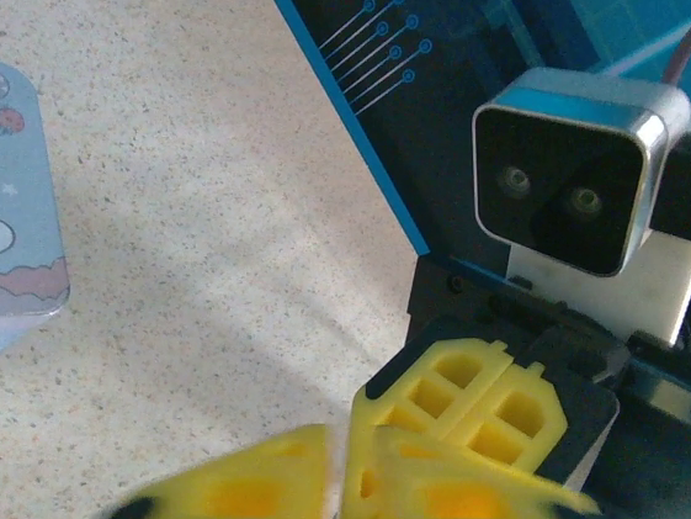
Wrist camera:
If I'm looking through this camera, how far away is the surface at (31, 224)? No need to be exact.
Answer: Around 21 centimeters.
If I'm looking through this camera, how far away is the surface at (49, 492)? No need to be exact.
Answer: Around 24 centimeters.
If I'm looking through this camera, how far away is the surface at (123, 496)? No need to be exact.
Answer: Around 26 centimeters.
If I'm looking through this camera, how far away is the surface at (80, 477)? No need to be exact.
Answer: Around 25 centimeters.
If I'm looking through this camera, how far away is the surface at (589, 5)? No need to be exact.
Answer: Around 55 centimeters.
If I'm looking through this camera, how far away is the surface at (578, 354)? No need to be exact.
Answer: Around 12 centimeters.
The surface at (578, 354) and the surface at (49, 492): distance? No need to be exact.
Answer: Around 26 centimeters.
